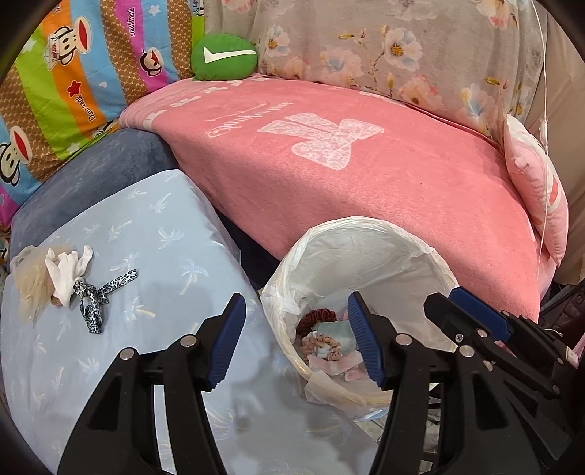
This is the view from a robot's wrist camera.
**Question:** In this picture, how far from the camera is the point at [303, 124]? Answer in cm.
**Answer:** I'd say 47 centimeters.

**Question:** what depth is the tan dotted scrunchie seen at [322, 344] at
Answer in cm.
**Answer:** About 35 centimeters from the camera.

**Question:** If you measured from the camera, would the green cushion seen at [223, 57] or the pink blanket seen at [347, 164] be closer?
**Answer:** The pink blanket is in front.

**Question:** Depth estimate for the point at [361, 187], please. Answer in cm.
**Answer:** It's 33 centimeters away.

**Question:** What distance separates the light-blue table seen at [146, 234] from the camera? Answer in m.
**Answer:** Roughly 0.30 meters from the viewpoint.

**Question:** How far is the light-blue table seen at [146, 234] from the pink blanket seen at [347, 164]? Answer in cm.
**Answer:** They're about 35 centimeters apart.

